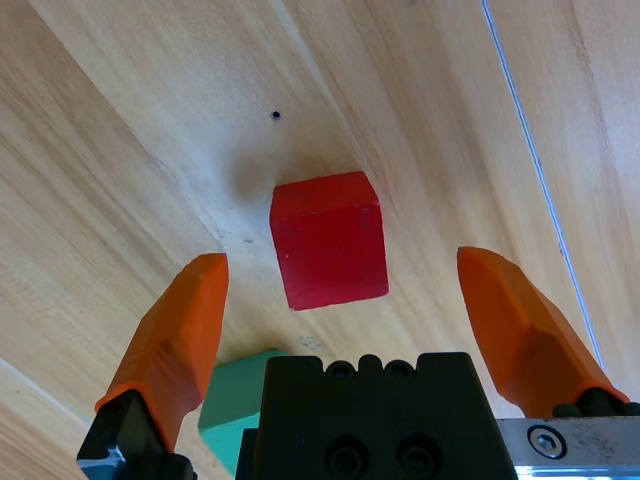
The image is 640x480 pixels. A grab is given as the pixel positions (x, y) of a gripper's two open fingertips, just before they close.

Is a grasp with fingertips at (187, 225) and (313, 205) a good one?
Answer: No

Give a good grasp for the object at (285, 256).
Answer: [[255, 238], [397, 215]]

